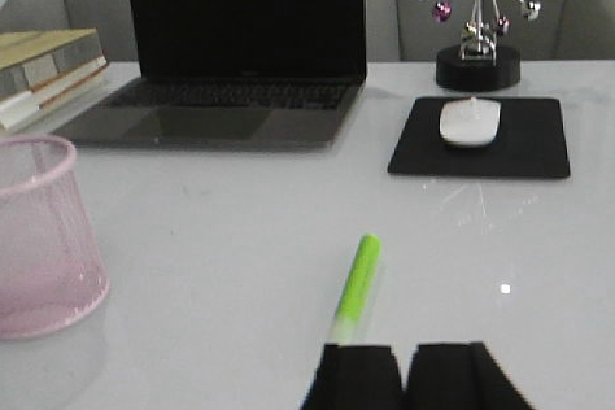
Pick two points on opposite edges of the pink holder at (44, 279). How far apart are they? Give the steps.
Real span ≈ 12.7 cm
Opposite edges: (46, 136), (46, 332)
Apparent span = 332 - 136 = 196 px
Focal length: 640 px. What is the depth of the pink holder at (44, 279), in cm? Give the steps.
Distance = focal length * real span / apparent span = 640 * 12.7 / 196 = 41.5 cm
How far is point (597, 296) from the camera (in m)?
0.41
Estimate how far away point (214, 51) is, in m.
0.82
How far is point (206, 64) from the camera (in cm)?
82.6
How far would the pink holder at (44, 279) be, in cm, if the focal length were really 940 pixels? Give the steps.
Distance = focal length * real span / apparent span = 940 * 12.7 / 196 = 60.9 cm
